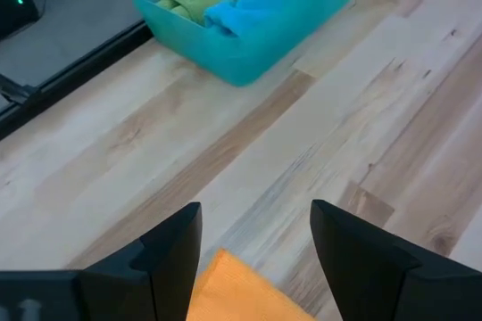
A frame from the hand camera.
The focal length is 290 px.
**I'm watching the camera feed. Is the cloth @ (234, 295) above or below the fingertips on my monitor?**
below

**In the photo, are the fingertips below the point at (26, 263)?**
no

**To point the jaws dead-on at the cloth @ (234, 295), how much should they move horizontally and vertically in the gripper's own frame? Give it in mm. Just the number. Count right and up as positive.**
(-6, -97)

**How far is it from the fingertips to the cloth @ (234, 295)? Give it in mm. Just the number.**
114

